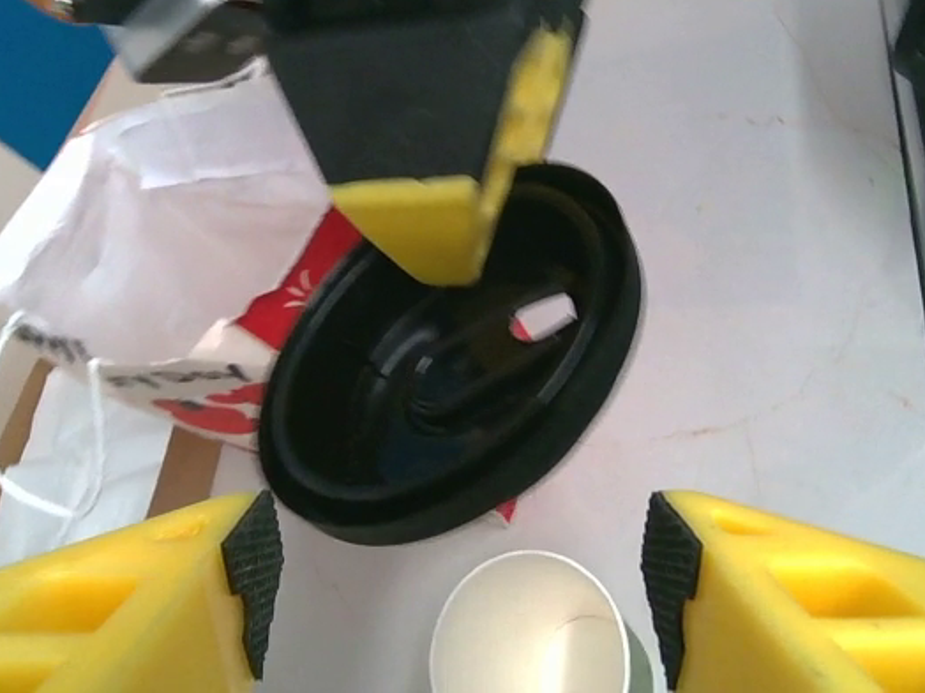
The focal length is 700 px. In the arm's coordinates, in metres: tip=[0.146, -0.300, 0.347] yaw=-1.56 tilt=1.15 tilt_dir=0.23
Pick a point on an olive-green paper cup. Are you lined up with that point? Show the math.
Olive-green paper cup: at (532, 632)
Spot straight below the gripper: below the picture
Error right in the picture ≈ -0.108 m
Error up in the picture ≈ 0.043 m
Picture right, in the arm's axes = (cos(yaw), sin(yaw)) = (cos(-1.56), sin(-1.56)) = (0.011, -1.000)
Picture up, in the arm's axes = (-sin(yaw), cos(yaw)) = (1.000, 0.011)
Move = error right * picture right + error up * picture up = -0.108 * (0.011, -1.000) + 0.043 * (1.000, 0.011) = (0.042, 0.108) m
New position = tip + move = (0.146, -0.300) + (0.042, 0.108) = (0.188, -0.192) m
Distance to move = sqrt(0.042^2 + 0.108^2) = 0.116 m
Lined up (within 0.02 m)? 0.116 >= 0.02, so no
